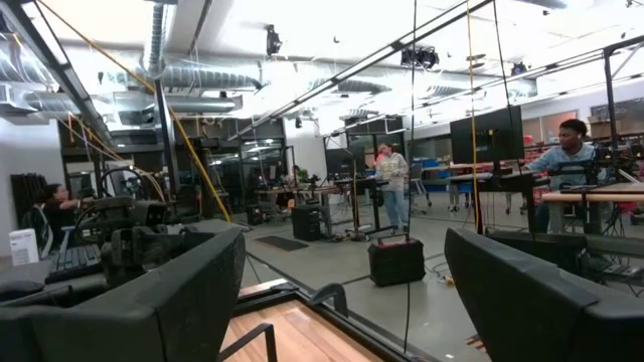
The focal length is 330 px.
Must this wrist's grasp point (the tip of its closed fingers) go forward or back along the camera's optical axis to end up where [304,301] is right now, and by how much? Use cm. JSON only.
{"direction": "forward", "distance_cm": 68.3}

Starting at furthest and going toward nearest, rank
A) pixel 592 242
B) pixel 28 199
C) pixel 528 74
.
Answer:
pixel 528 74 → pixel 28 199 → pixel 592 242

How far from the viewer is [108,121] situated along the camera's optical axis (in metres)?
4.331

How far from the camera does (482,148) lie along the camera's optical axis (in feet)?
8.001

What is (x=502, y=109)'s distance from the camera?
224.6 cm

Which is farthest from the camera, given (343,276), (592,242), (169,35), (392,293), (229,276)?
(169,35)

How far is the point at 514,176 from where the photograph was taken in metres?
2.378

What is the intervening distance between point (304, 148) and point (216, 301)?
512.4cm

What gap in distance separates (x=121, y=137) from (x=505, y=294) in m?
5.252

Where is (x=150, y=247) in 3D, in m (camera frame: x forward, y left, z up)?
(0.523, 0.272, -0.105)

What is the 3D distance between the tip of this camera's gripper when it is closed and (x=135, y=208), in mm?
610

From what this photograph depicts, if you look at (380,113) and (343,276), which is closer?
(343,276)

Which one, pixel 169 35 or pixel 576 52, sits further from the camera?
pixel 576 52

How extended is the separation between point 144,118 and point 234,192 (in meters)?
1.631

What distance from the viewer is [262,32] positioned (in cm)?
383.0

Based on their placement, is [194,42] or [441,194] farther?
[441,194]

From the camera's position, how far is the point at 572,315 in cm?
6.3

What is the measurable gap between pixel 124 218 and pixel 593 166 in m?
2.991

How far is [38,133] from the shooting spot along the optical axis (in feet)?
13.981

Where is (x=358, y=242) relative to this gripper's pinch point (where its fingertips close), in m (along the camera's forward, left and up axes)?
(4.188, -0.503, -0.770)

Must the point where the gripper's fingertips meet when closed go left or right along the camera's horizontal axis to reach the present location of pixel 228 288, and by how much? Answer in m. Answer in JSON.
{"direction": "left", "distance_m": 0.035}

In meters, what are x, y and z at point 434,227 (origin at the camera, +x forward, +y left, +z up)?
(4.530, -1.590, -0.624)

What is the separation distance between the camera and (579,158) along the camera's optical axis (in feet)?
8.206

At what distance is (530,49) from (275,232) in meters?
4.687

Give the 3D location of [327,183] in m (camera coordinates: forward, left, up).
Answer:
(4.703, -0.114, -0.010)

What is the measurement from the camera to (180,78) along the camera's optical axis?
3.985 m

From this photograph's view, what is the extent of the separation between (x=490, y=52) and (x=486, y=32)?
1.922 feet
